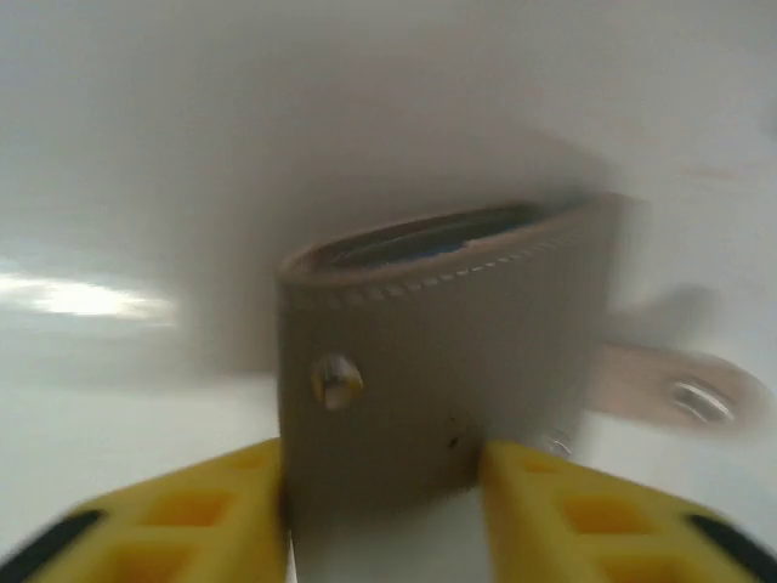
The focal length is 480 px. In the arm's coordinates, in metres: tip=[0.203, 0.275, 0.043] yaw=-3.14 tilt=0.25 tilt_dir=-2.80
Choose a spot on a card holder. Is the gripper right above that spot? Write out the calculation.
Card holder: at (437, 352)
Where the gripper would land: (393, 462)
Gap right in the image ≈ 0.007 m
Gap up in the image ≈ 0.026 m
Image right, in the arm's axes = (cos(yaw), sin(yaw)) = (cos(-3.14), sin(-3.14)) = (-1.000, -0.002)
Image up, in the arm's axes = (-sin(yaw), cos(yaw)) = (0.002, -1.000)
Move = gap right × image right + gap up × image up = 0.007 × (-1.000, -0.002) + 0.026 × (0.002, -1.000) = (-0.007, -0.026) m
New position = tip + move = (0.203, 0.275) + (-0.007, -0.026) = (0.196, 0.249) m
Distance to move = √((-0.007)² + (-0.026)²) = 0.027 m
Lined up (within 0.02 m)? 0.027 ≥ 0.02, so no
